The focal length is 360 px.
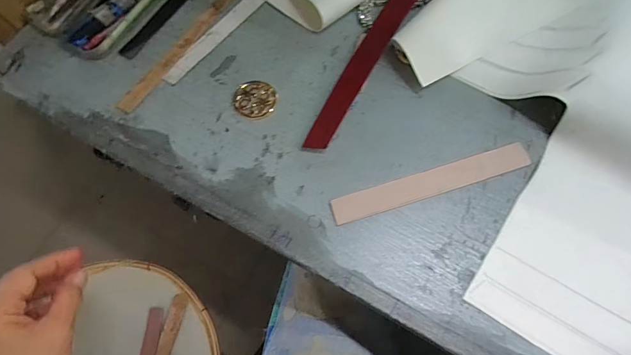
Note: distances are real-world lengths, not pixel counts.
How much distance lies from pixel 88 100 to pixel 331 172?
0.910 ft

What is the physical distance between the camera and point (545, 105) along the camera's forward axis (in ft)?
1.129

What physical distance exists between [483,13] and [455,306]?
0.998ft

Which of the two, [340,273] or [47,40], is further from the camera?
[47,40]

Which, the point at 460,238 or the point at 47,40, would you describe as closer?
the point at 460,238

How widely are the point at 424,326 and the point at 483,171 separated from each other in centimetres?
15.2

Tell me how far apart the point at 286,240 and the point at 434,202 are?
142 mm

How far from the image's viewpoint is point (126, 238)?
1.057 metres

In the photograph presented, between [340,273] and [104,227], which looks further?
[104,227]

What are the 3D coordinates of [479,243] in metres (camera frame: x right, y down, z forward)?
(0.147, 0.059, 0.322)

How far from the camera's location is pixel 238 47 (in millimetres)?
410

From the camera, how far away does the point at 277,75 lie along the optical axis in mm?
397

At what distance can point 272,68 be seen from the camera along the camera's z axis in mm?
400

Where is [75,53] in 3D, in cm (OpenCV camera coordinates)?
(-27.7, -14.3, 41.4)

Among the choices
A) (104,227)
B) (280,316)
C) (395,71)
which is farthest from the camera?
(104,227)

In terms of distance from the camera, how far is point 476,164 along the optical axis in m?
0.347

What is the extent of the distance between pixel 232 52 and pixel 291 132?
0.409 feet

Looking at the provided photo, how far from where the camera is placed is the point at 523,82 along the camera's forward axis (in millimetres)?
365

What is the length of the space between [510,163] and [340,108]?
171mm

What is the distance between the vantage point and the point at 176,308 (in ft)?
1.703

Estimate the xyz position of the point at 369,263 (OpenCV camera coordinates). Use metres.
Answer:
(0.048, 0.076, 0.322)

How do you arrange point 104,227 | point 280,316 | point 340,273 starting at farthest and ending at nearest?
point 104,227
point 280,316
point 340,273

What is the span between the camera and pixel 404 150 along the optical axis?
36.0 cm
